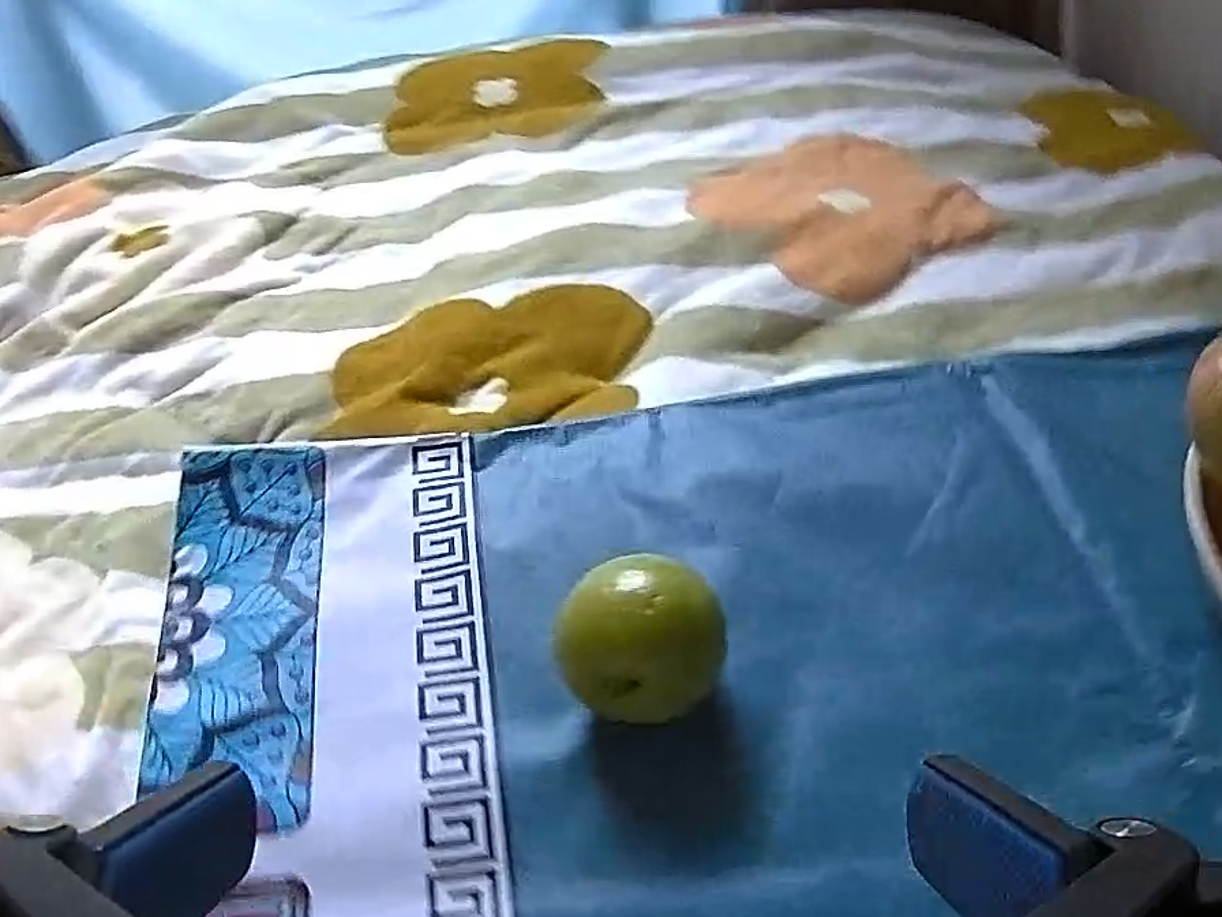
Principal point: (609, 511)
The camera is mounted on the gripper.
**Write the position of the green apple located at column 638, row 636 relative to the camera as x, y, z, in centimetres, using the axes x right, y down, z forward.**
(1.8, 3.1, 31.4)

